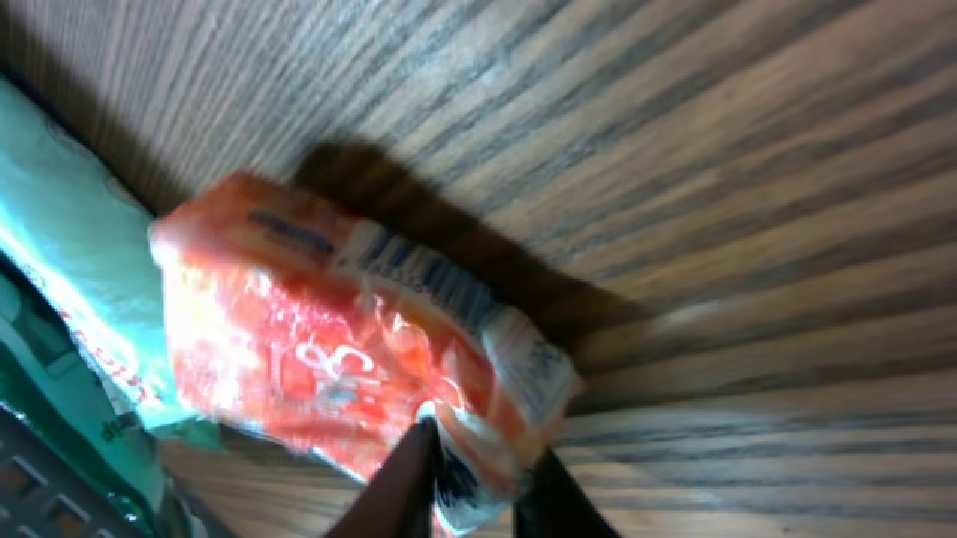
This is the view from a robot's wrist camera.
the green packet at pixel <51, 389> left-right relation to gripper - left
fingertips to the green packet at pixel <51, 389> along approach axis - 0.029 meters
